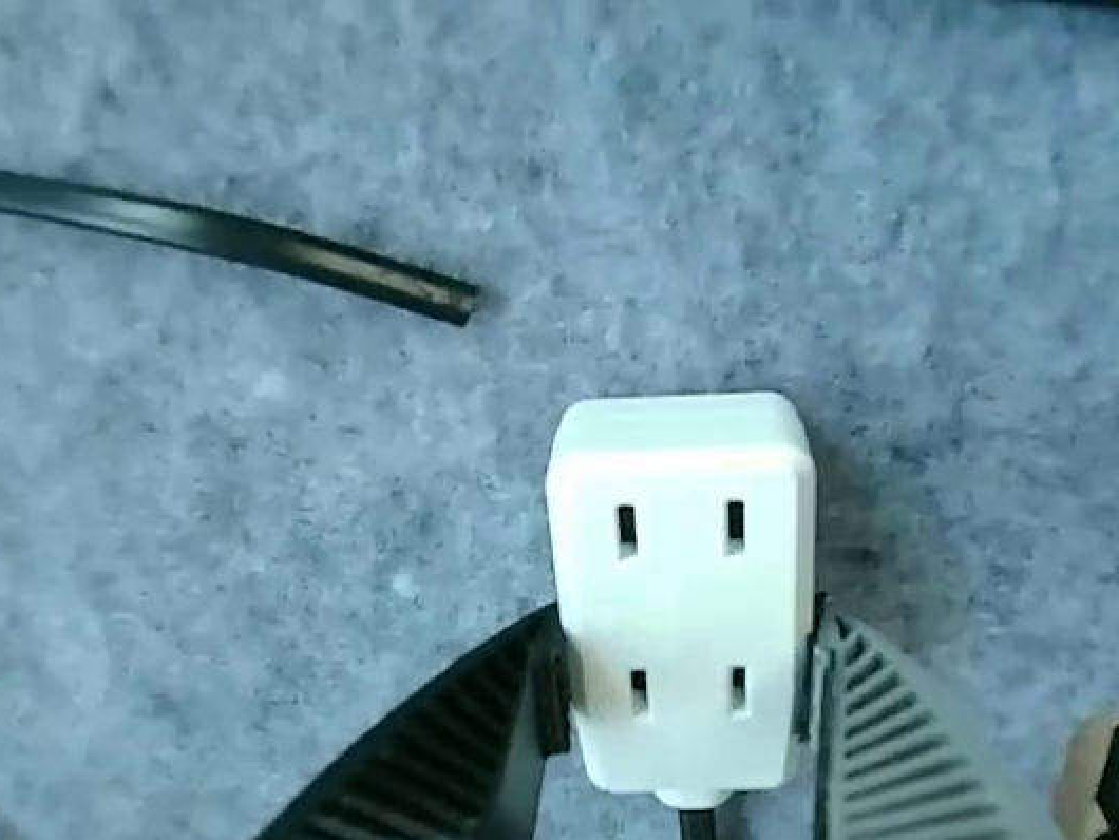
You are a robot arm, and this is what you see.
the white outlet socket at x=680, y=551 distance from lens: 10.6 cm
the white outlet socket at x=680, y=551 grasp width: 2.9 cm
